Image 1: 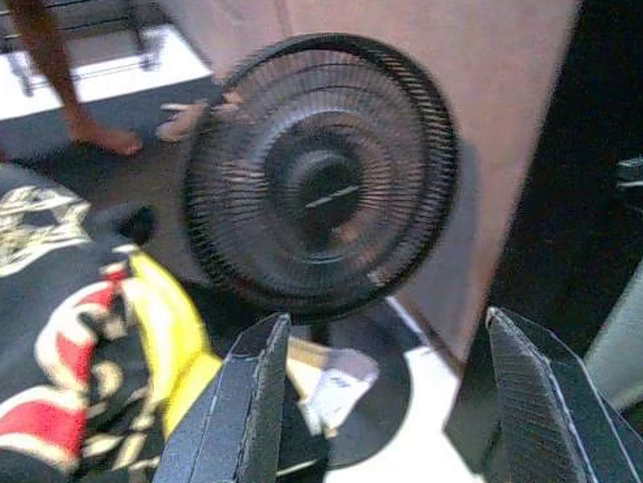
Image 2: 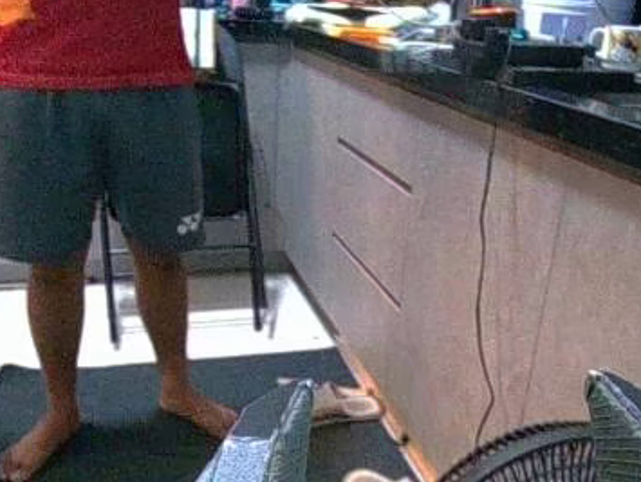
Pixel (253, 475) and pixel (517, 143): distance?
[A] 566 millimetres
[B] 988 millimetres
[B] 988 millimetres

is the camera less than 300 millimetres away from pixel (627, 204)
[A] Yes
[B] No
[B] No

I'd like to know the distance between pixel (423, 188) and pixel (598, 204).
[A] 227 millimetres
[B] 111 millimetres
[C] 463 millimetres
[C] 463 millimetres

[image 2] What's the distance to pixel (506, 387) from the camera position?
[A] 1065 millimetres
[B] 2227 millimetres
[A] 1065 millimetres

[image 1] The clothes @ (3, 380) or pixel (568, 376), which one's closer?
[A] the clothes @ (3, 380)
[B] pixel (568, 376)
[B] pixel (568, 376)

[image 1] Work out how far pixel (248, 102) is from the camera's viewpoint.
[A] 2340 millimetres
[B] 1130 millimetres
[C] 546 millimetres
[C] 546 millimetres

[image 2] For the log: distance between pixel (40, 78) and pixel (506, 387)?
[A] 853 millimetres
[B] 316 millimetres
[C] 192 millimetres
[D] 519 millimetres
[A] 853 millimetres

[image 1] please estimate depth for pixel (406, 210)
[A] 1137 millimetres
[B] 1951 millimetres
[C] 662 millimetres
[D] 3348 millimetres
[C] 662 millimetres

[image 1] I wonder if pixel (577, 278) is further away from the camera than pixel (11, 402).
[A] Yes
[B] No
[A] Yes

